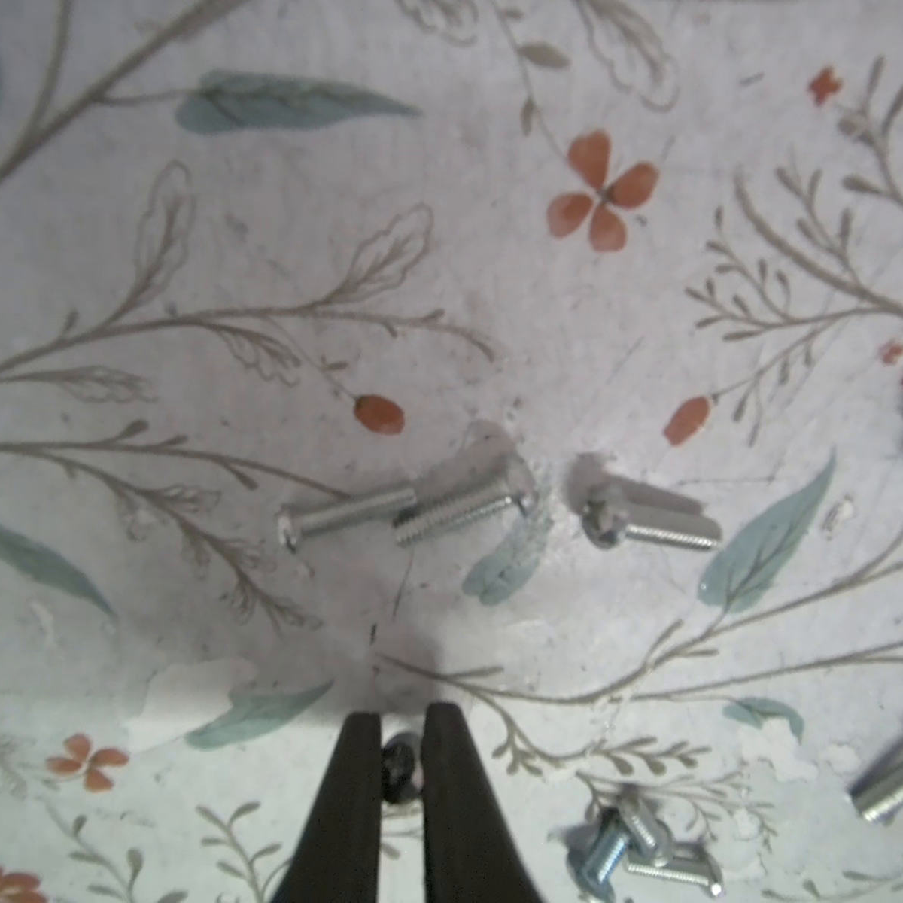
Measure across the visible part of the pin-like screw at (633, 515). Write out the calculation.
Actual span ≈ 2.2 cm
Edge pixels: (582, 515), (705, 517)
Apparent span = sqrt((705 - 582)^2 + (517 - 515)^2) = 123 px
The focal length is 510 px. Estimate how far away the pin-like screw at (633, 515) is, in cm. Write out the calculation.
Depth = focal length * actual span / apparent span = 510 * 2.2 / 123 = 9.1 cm
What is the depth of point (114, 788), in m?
0.106
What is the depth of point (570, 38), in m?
0.063
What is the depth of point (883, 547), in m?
0.093
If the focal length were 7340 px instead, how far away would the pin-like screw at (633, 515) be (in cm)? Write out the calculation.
Depth = focal length * actual span / apparent span = 7340 * 2.2 / 123 = 131.3 cm
